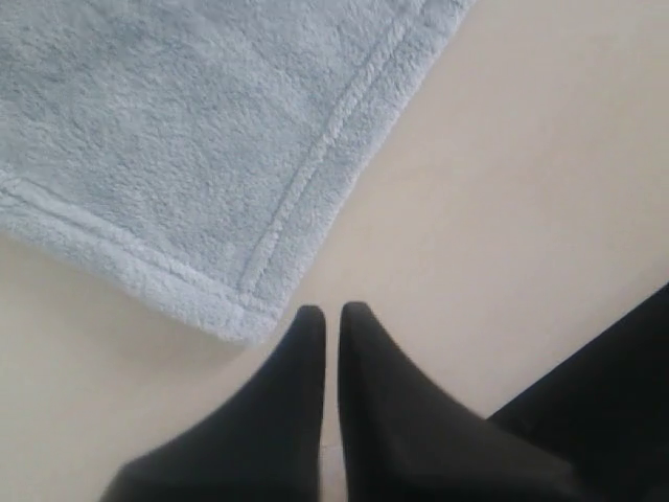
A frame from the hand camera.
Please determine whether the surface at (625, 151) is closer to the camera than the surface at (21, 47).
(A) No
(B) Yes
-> A
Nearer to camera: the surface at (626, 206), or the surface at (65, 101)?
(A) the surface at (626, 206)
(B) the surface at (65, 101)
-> B
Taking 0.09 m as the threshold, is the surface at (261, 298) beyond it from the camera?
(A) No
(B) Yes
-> B
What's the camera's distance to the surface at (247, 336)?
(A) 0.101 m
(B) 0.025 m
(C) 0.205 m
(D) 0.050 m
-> C
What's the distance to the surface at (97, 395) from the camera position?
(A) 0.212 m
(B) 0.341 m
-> A
